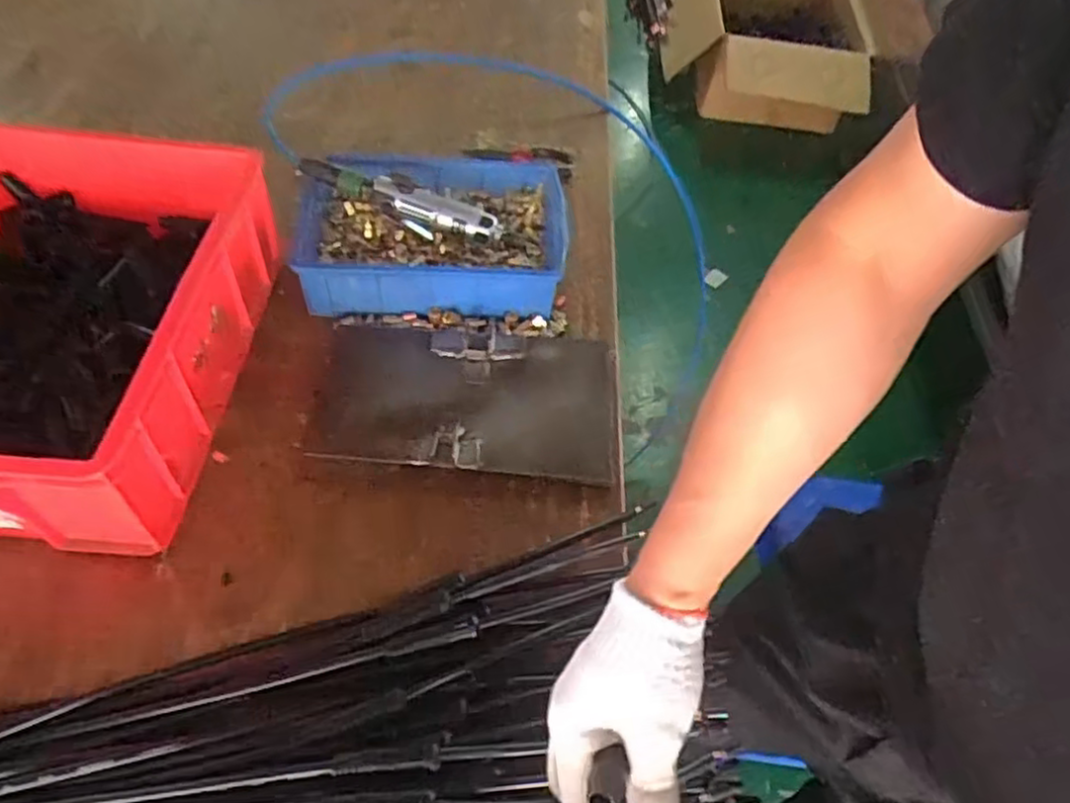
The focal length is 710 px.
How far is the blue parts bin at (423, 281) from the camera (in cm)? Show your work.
Edge pixels: (292, 235), (570, 235)
Physical size ≈ 31.8 cm
Size in pixels = 570 - 292 = 278 px
Distance from the camera = focal length × physical size / size in pixels = 710 × 31.8 / 278 = 81.2 cm
